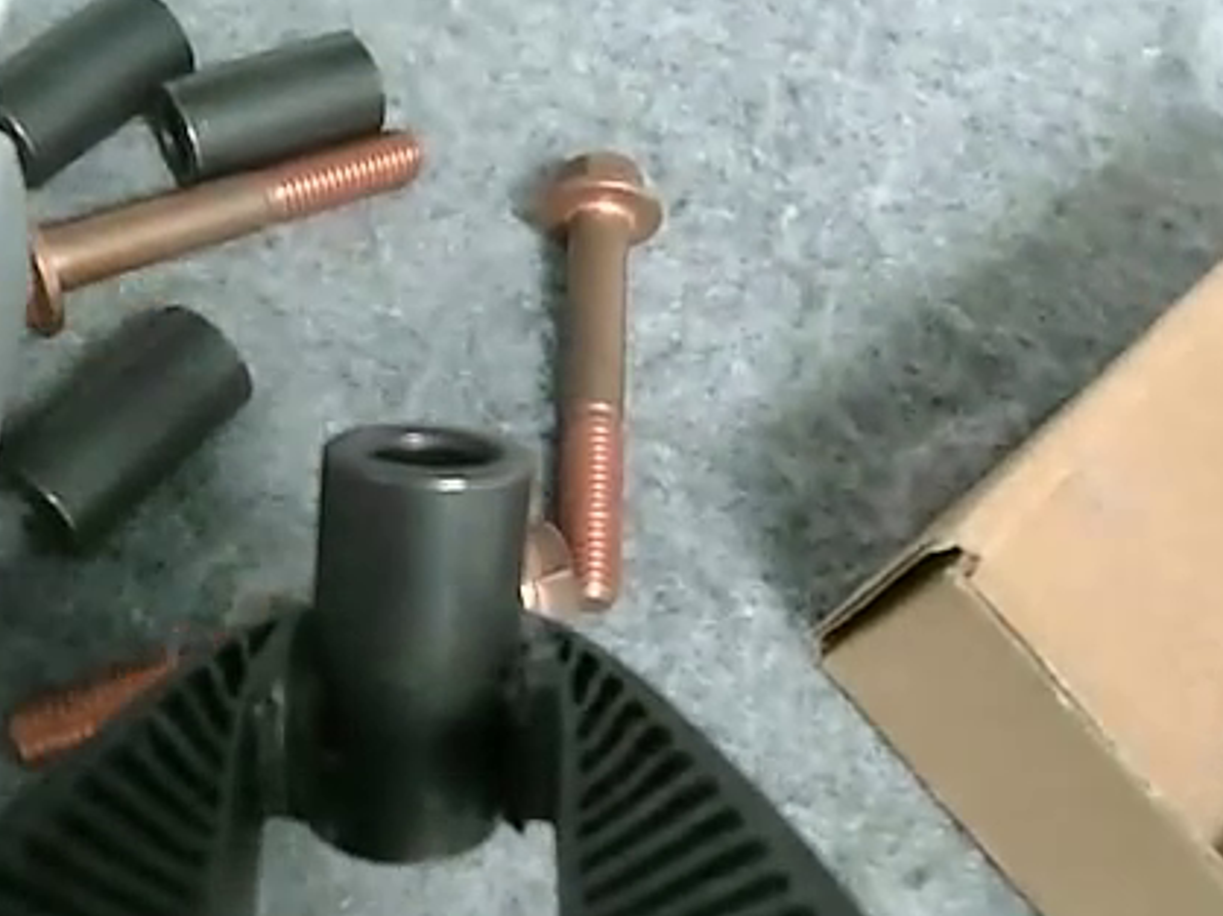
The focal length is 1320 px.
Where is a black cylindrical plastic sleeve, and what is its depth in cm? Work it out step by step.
Position in the image: (250, 112)
Edge pixels: (158, 139), (377, 75)
Size in pixels = sqrt((377 - 158)**2 + (139 - 75)**2) = 228 px
Real size ~ 3.5 cm
Distance from the camera = focal length * real size / size in pixels = 1320 * 3.5 / 228 = 20.3 cm
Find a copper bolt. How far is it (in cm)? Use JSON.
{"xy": [118, 238], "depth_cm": 18.7}
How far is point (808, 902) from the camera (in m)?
0.088
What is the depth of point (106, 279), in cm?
19.0
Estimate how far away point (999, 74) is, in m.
0.266
